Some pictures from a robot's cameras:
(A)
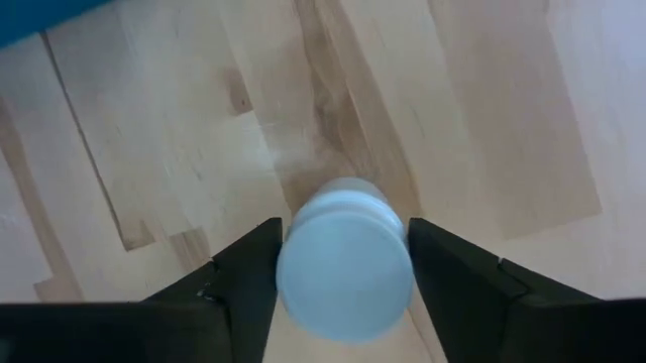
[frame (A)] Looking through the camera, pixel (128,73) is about 15.5 centimeters away.
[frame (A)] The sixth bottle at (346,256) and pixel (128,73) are 14.1 centimeters apart.
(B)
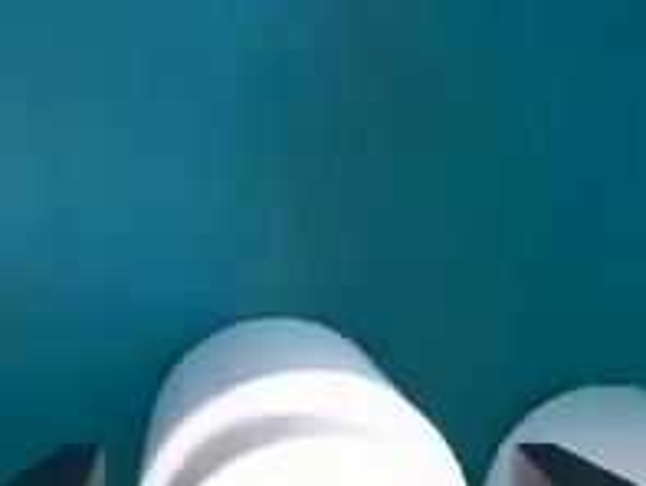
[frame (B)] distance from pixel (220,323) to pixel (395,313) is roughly 2.8 centimeters
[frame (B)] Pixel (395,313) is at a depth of 17.1 centimeters.
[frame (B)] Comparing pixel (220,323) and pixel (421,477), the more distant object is pixel (220,323).
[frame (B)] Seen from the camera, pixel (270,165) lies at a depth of 16.7 centimeters.
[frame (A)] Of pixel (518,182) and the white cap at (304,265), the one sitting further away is pixel (518,182).
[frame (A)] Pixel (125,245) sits 16.5 centimeters from the camera.
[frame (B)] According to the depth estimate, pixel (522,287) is 17.3 centimeters from the camera.
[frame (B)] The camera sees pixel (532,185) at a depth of 17.3 centimeters.
